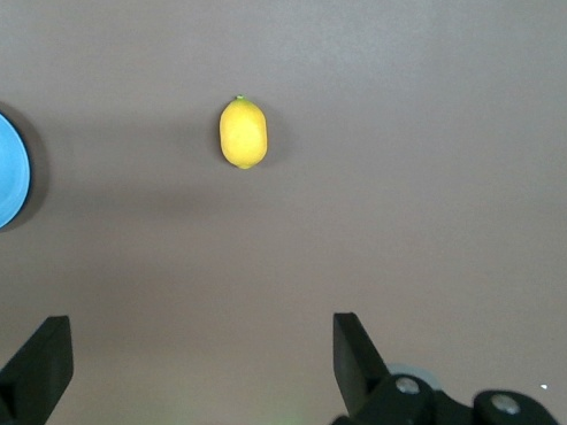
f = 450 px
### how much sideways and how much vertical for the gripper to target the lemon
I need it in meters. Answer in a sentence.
You point straight at the lemon after moving 0.028 m to the right and 0.035 m up.

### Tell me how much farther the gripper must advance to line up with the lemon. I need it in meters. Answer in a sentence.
Along the tool axis, the lemon sits beyond the tool tip by 0.382 m.

